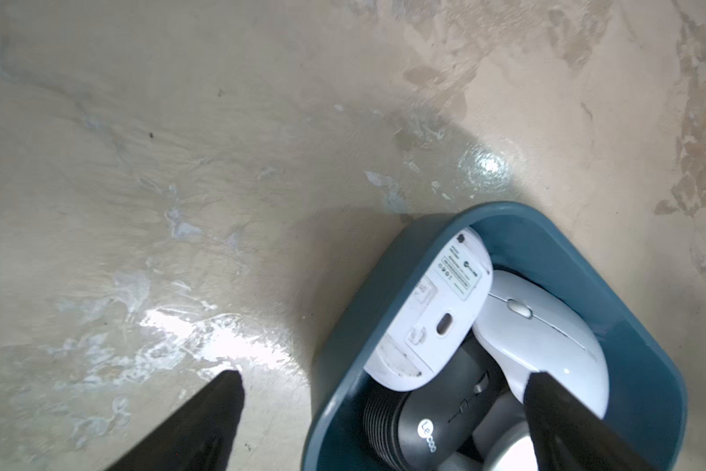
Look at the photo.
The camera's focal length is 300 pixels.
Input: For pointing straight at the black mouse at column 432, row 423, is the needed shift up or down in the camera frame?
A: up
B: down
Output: B
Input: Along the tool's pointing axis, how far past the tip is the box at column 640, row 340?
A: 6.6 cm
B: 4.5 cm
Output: A
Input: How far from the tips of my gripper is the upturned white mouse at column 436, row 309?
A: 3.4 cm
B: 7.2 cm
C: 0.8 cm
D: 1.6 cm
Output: B
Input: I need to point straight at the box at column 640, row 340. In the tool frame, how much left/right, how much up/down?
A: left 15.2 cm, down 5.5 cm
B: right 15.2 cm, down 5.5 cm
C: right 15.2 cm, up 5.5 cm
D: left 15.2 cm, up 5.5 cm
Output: B
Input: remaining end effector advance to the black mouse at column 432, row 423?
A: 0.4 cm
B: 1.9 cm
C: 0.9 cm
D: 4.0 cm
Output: D
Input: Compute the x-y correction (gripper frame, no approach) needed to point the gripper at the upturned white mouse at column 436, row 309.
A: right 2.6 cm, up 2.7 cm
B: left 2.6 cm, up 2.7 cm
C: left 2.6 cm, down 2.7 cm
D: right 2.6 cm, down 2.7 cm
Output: D
